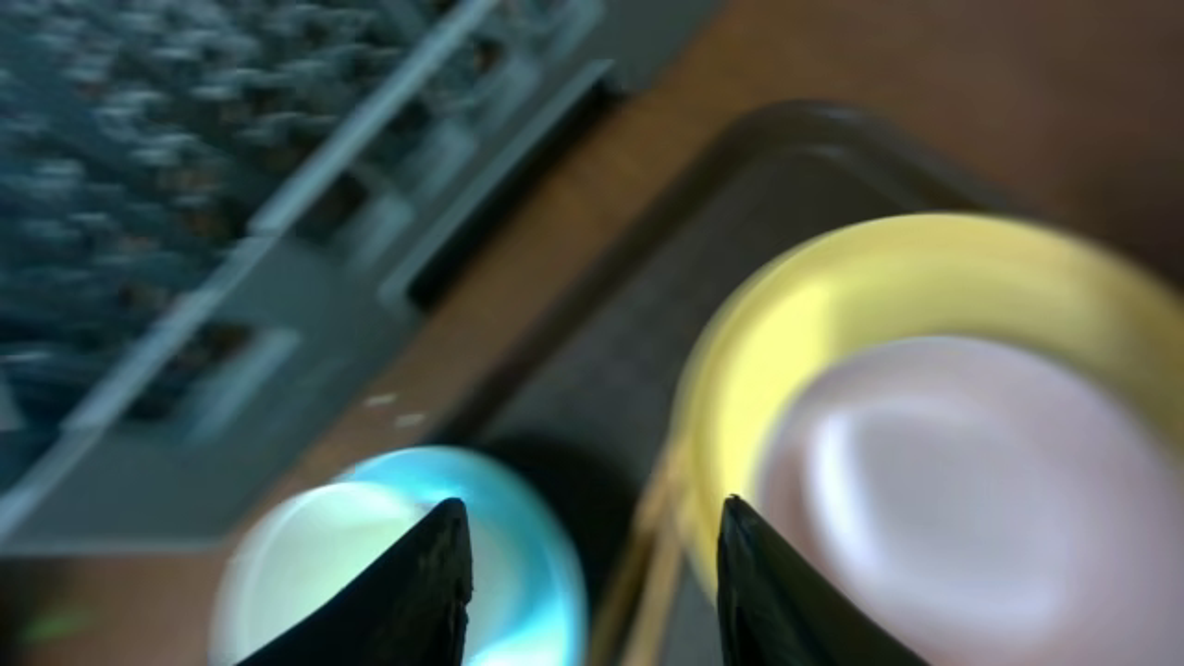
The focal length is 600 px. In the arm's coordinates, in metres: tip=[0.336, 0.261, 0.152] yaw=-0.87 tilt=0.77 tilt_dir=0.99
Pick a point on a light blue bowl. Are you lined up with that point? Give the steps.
Light blue bowl: pixel (433, 472)
Going straight down, the gripper lands at: (691, 531)
Error right in the image: about -0.088 m
Error up in the image: about 0.021 m
Image right, in the arm's axes = (cos(yaw), sin(yaw)) = (cos(-0.87), sin(-0.87)) = (0.645, -0.764)
Image up, in the arm's axes = (-sin(yaw), cos(yaw)) = (0.764, 0.645)
Move = error right * image right + error up * image up = -0.088 * (0.645, -0.764) + 0.021 * (0.764, 0.645) = (-0.041, 0.081) m
Goal = tip + move = (0.336, 0.261) + (-0.041, 0.081) = (0.295, 0.342) m
Distance to move = sqrt((-0.041)^2 + 0.081^2) = 0.091 m
Lined up (within 0.02 m)? 0.091 >= 0.02, so no
